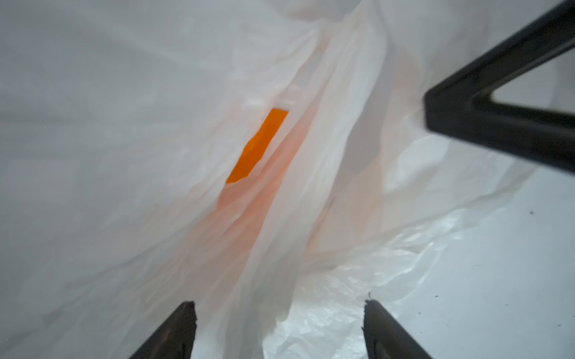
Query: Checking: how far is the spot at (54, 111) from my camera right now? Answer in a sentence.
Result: From where the picture was taken, the spot at (54, 111) is about 13.1 cm away.
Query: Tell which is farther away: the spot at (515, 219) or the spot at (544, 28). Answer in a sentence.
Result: Between the spot at (515, 219) and the spot at (544, 28), the more distant from the lens is the spot at (515, 219).
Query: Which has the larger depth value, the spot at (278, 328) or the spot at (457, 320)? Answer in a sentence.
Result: Ranking the spot at (278, 328) and the spot at (457, 320) by depth, the farther comes out as the spot at (457, 320).
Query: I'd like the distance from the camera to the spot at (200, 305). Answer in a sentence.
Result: From the look of it, the spot at (200, 305) is 15.3 cm from the camera.
